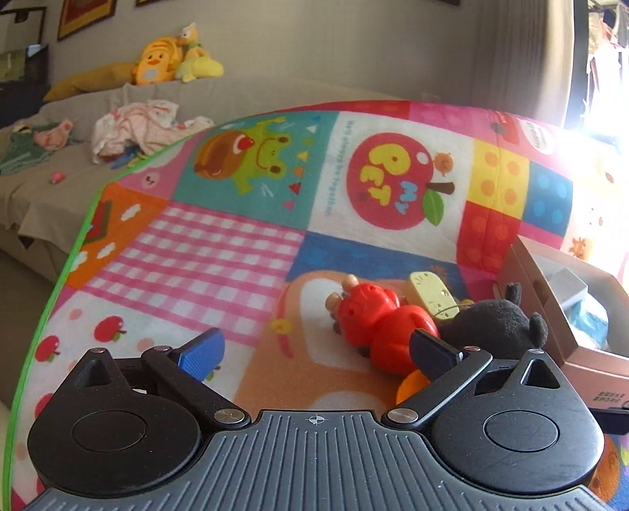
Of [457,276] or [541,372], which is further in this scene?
[457,276]

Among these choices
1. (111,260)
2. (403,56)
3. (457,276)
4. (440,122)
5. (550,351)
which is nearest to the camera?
(550,351)

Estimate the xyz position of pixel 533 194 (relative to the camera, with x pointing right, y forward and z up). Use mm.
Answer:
(322, 337, 96)

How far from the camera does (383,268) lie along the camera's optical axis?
0.319 metres

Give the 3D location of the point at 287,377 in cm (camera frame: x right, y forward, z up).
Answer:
(-1.9, 18.7, -7.9)

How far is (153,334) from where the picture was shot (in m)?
0.198

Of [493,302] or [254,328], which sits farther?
[254,328]

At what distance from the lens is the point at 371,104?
1.303 ft

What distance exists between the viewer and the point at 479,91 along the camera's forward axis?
0.847 meters

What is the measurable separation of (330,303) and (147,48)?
149.4cm

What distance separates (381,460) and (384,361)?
147 mm

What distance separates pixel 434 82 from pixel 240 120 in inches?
37.61

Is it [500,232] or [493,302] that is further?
[500,232]

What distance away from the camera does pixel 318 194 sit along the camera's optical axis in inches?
14.38

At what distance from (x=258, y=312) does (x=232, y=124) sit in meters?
0.320

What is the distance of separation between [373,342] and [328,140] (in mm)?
278

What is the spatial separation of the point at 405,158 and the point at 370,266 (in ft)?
0.511

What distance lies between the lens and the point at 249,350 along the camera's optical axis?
203 millimetres

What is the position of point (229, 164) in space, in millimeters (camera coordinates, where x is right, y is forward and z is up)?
(-116, 374, 130)

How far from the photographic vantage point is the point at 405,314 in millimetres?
184

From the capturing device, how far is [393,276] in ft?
1.008

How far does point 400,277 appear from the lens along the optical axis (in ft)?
1.008

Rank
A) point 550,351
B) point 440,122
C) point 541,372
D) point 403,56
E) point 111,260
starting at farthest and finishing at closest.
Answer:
point 403,56 > point 440,122 > point 111,260 > point 550,351 > point 541,372
